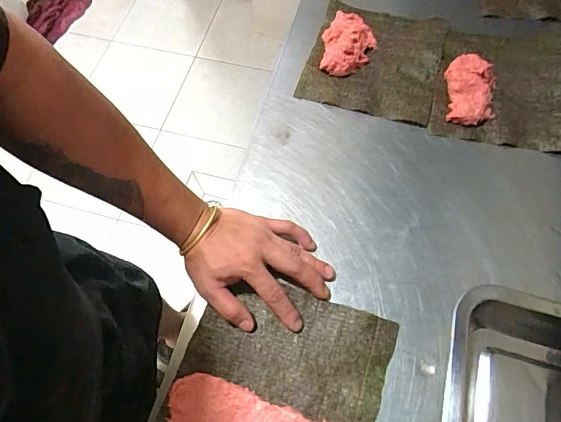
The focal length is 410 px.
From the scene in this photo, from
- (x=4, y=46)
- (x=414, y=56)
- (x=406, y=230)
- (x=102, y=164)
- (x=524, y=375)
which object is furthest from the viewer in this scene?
(x=414, y=56)

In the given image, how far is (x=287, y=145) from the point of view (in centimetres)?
55.0

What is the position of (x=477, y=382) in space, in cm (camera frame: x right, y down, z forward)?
(19.9, 17.4, 42.2)

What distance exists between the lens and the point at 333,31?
2.004 ft

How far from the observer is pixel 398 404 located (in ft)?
1.349

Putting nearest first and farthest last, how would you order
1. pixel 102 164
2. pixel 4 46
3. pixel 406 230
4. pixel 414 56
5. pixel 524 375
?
pixel 4 46 → pixel 102 164 → pixel 524 375 → pixel 406 230 → pixel 414 56

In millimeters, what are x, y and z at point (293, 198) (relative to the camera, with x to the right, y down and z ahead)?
(16, -16, 515)

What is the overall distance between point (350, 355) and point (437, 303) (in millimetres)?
112

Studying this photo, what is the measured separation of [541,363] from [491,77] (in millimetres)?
367

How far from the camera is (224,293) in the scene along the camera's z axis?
1.412 feet

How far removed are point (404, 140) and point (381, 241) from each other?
152 mm

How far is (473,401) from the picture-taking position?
417 millimetres

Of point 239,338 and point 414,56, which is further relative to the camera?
point 414,56

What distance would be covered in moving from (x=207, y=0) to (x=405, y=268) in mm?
1769

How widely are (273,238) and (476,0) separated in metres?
0.538

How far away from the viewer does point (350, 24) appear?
61.1 centimetres

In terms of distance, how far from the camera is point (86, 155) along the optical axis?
34.4cm

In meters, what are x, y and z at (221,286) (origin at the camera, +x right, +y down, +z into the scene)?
(-0.062, 0.080, 0.428)

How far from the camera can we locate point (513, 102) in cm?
56.9

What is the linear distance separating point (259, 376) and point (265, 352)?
0.024 m

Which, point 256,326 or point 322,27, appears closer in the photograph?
point 256,326

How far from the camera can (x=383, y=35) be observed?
0.638m

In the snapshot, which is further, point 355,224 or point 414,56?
point 414,56
